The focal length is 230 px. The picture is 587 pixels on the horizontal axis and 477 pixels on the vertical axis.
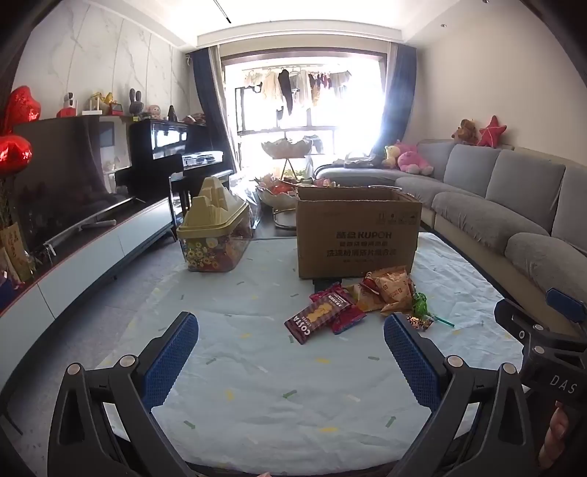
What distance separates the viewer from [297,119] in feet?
12.30

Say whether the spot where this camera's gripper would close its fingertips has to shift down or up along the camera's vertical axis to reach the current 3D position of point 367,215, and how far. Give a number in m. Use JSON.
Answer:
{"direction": "up", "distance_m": 0.091}

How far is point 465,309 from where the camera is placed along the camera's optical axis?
29.4 centimetres

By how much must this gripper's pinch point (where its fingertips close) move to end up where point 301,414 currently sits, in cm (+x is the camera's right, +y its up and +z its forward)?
(1.1, -13.4, 5.5)

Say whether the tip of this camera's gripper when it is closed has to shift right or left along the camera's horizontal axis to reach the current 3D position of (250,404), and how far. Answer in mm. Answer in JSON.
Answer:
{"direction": "left", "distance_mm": 43}

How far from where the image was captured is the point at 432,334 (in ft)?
0.86

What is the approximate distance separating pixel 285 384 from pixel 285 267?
0.27 m

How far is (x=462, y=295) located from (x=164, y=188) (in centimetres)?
194.4

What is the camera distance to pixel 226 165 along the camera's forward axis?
2.63 m

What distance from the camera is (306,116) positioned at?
3.69 meters

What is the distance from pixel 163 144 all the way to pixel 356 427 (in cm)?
220.4

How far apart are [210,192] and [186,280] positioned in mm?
196

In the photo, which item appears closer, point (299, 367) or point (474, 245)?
point (299, 367)

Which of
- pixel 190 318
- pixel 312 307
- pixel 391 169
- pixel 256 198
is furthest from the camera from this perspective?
pixel 391 169

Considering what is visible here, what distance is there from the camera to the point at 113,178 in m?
1.38

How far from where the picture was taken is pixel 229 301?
37.1 cm

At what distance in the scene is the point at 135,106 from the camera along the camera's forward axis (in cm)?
130.9

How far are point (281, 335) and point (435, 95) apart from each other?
320.2 centimetres

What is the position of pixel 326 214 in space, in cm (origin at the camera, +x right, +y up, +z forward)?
(6.0, 5.7, 36.7)

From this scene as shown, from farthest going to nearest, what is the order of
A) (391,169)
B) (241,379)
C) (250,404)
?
(391,169) → (241,379) → (250,404)

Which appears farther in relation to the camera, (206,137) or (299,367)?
(206,137)

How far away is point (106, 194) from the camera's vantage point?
1.29 m

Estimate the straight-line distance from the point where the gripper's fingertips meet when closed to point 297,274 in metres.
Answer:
0.31

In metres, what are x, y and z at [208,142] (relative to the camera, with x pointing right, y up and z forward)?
(-1.063, 1.382, 2.560)

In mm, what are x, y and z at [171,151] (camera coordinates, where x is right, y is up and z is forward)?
(-1139, 938, 1806)

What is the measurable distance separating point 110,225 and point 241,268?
3.658 feet

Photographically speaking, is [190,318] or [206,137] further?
[206,137]
